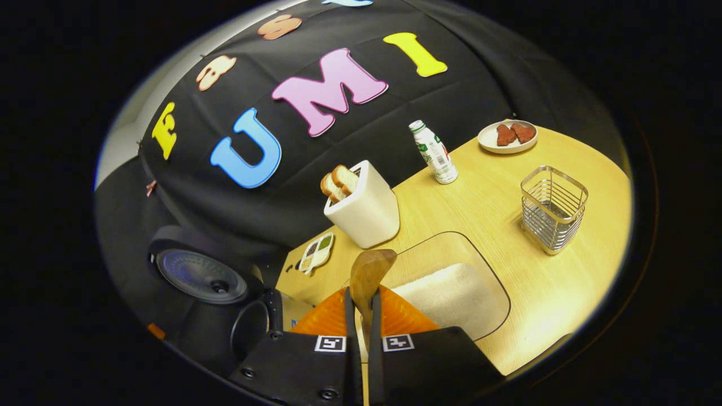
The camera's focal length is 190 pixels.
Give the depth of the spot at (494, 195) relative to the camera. About 0.315 m.
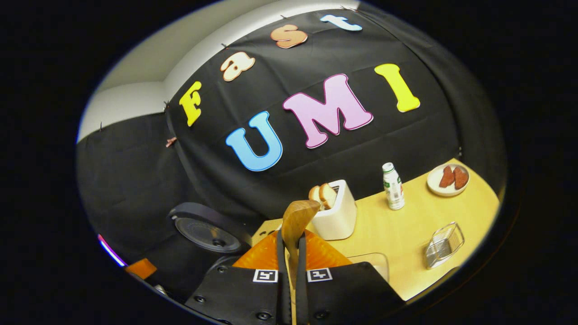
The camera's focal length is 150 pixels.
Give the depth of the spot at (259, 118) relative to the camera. About 0.687 m.
